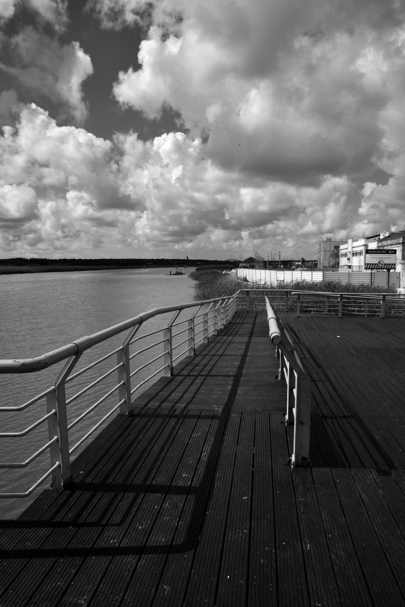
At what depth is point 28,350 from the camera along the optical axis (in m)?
16.3

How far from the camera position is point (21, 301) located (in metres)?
38.7

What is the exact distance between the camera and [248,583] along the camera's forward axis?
6.29 feet

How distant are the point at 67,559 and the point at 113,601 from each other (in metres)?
0.40

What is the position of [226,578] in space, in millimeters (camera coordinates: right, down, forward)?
(125, 1404, 1951)

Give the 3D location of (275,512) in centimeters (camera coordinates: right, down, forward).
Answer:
(47, 135, 246)

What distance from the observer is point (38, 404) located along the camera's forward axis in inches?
396

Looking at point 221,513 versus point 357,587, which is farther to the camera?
point 221,513

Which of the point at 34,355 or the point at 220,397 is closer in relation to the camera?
the point at 220,397

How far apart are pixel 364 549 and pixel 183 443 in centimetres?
172

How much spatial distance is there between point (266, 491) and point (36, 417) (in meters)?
8.10

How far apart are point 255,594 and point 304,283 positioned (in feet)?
87.6

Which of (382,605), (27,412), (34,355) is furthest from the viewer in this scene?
(34,355)

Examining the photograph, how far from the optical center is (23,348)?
16781 millimetres

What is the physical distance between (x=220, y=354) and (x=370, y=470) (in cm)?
473

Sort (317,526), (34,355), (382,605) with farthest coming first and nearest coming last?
(34,355)
(317,526)
(382,605)

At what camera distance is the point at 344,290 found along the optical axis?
25.4 meters

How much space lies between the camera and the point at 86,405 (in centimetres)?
995

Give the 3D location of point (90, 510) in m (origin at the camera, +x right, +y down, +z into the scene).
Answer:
(-0.73, 1.36, 2.51)

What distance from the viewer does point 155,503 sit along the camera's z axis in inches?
101

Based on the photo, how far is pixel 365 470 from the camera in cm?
301

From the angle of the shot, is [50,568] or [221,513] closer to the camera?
[50,568]

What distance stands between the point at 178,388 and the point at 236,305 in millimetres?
13182
